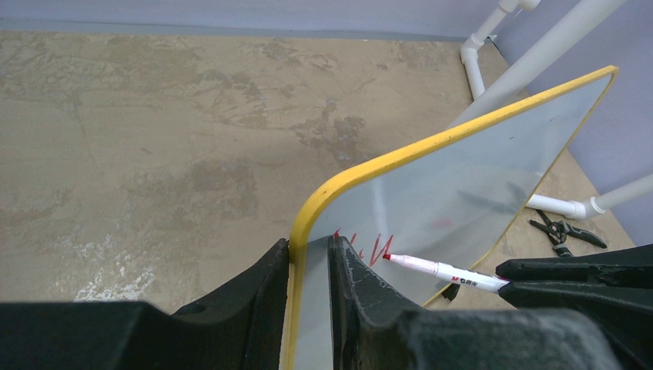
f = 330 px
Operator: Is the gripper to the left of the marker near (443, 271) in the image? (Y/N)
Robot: Y
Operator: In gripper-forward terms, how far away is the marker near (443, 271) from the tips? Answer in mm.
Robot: 15 millimetres
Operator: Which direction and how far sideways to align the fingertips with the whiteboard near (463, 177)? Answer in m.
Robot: right: 0.094 metres
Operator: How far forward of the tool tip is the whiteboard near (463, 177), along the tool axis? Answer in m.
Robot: 0.067 metres
